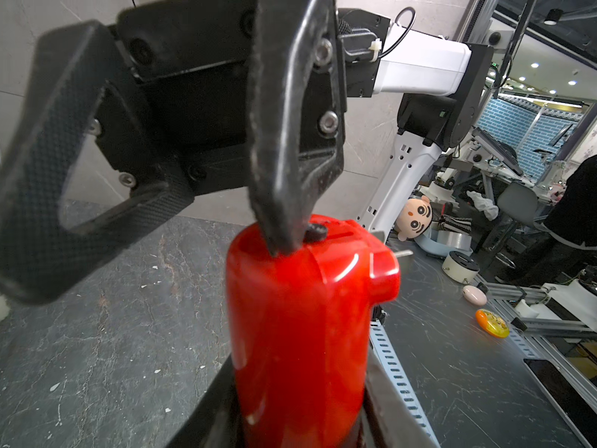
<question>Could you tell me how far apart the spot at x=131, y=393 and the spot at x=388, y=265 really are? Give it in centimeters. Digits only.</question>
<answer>39.6</answer>
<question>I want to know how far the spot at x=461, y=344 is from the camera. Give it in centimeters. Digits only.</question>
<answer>54.9</answer>
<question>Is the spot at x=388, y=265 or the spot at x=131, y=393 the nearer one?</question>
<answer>spot at x=388, y=265</answer>
